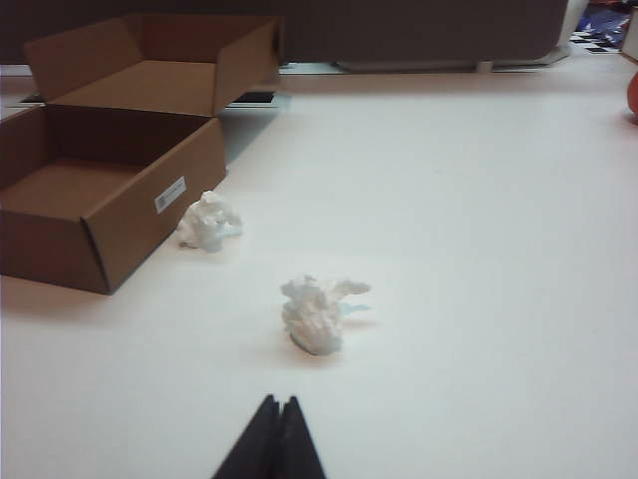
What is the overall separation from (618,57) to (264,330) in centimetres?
81.6

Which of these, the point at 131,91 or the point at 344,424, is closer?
the point at 344,424

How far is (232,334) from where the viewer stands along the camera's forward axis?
284mm

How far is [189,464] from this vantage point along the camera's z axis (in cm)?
21.8

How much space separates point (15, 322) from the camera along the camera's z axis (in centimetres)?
29.7

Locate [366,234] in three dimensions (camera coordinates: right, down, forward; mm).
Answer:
(34, -3, 369)

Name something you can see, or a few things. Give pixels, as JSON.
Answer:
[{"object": "box", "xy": [111, 189]}]

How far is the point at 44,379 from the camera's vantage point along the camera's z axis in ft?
0.851

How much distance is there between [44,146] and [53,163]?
1.9 centimetres

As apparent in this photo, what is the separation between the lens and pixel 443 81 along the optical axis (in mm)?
692

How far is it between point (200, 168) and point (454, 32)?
0.474 m

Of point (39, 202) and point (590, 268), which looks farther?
point (39, 202)

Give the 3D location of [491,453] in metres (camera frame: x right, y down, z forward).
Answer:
(0.080, 0.103, 0.218)

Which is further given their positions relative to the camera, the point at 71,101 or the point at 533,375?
the point at 71,101

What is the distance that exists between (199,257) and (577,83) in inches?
24.16

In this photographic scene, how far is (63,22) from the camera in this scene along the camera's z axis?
2.303 ft

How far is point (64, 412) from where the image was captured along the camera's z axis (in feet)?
0.794

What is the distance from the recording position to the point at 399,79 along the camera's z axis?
2.304 ft
